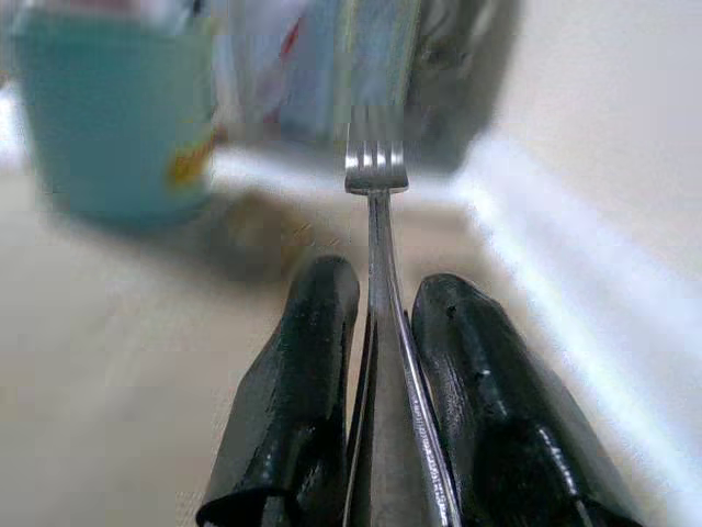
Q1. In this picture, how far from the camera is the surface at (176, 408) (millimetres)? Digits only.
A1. 103

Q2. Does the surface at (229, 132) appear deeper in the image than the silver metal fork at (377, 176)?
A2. Yes.

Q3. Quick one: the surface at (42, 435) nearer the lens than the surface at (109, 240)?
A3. Yes.

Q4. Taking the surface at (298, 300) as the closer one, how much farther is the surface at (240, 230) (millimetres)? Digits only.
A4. 106

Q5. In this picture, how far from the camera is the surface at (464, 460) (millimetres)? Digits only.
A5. 63

